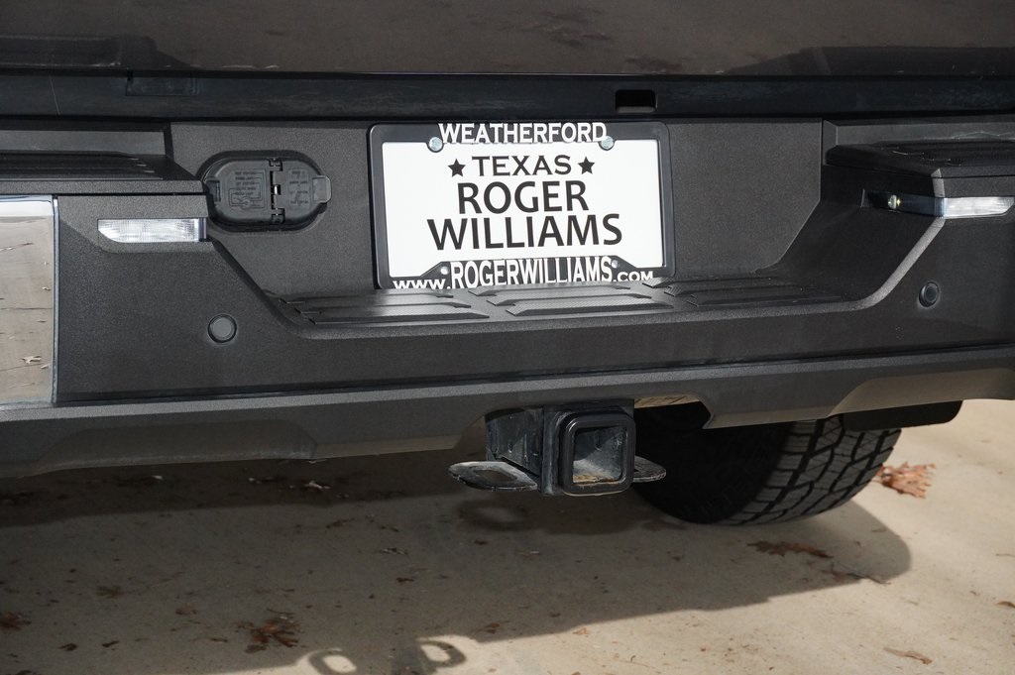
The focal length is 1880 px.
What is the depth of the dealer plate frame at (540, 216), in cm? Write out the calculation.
Opposite edges: (373, 209), (670, 195)
True size ≈ 28.7 cm
Apparent size = √((670 − 373)² + (209 − 195)²) = 297 px
Depth = focal length × true size / apparent size = 1880 × 28.7 / 297 = 181.7 cm
